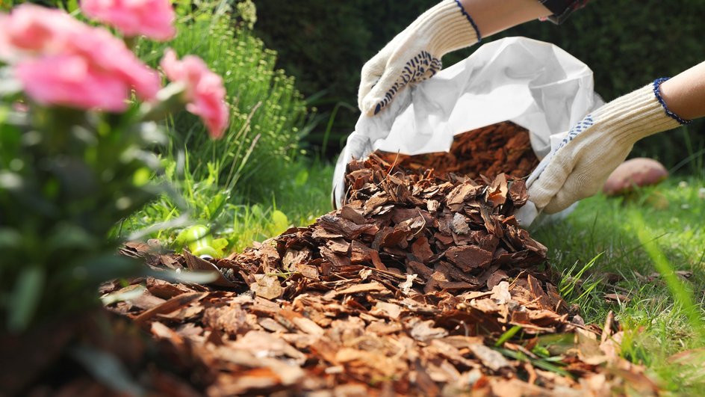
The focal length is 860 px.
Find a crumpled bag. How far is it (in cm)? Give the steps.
Pixel: (480, 105)
Edges: (346, 145), (590, 75)
Size in the image = sqrt((590 - 346)**2 + (145 - 75)**2) = 254 px
Physical size ~ 33.4 cm
Distance = focal length * physical size / size in the image = 860 * 33.4 / 254 = 113.1 cm
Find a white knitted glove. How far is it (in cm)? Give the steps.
Pixel: (599, 147)
Edges: (533, 202), (665, 80)
Size in the image = sqrt((665 - 533)**2 + (202 - 80)**2) = 180 px
Physical size ~ 21.2 cm
Distance = focal length * physical size / size in the image = 860 * 21.2 / 180 = 101.3 cm
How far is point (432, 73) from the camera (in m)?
1.151
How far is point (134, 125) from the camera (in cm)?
65.3
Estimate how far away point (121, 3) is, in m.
0.632
